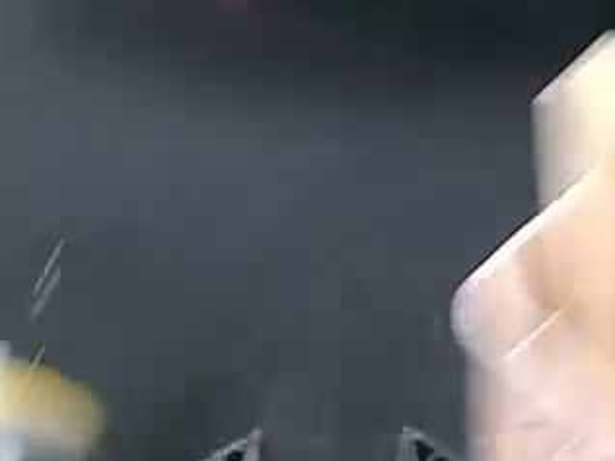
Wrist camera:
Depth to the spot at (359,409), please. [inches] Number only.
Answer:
13
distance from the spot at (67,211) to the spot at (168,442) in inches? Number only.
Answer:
6
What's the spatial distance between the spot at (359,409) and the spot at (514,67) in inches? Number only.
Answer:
9
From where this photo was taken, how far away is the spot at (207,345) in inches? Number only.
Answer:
15
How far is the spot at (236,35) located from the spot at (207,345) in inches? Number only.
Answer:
9
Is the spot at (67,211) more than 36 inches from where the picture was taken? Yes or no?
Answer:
No.
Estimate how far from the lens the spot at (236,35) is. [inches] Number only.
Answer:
21
